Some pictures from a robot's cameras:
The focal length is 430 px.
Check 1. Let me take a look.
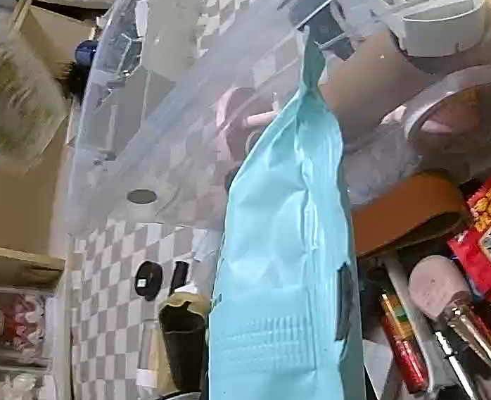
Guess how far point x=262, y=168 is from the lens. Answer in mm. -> 89
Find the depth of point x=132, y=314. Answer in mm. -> 590
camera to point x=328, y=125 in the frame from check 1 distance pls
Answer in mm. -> 86
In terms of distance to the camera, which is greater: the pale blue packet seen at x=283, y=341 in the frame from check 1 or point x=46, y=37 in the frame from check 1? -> point x=46, y=37 in the frame from check 1
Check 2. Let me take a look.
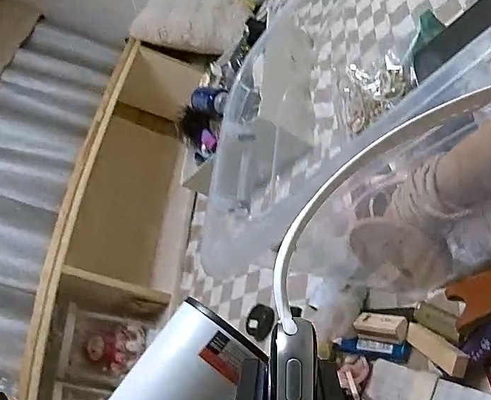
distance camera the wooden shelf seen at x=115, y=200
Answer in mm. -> 1178
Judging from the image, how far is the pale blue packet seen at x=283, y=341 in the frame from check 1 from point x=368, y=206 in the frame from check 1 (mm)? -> 245
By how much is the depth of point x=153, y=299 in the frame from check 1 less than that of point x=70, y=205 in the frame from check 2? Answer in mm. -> 327
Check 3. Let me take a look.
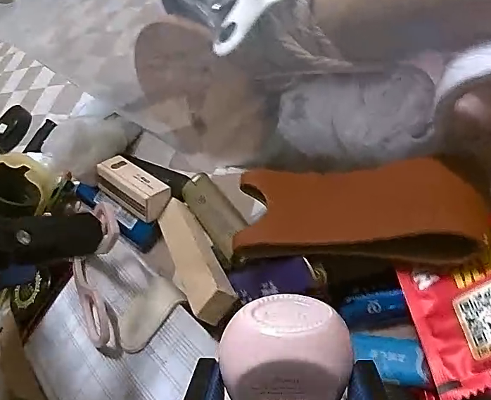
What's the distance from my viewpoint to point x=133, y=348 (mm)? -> 209
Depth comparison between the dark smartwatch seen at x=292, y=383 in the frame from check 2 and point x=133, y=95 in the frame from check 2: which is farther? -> point x=133, y=95 in the frame from check 2
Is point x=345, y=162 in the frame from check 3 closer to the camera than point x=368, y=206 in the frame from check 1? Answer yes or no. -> Yes
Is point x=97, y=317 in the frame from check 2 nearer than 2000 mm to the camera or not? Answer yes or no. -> Yes
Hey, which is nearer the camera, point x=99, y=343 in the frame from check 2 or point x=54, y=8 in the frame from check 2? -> point x=99, y=343 in the frame from check 2
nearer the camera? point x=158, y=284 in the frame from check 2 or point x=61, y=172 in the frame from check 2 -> point x=158, y=284 in the frame from check 2
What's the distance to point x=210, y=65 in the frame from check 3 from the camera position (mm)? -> 207
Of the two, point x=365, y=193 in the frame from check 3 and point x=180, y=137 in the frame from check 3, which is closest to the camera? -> point x=365, y=193 in the frame from check 3
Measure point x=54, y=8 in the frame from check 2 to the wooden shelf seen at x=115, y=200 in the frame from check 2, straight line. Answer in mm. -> 837
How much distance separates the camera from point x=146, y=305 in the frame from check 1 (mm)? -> 567
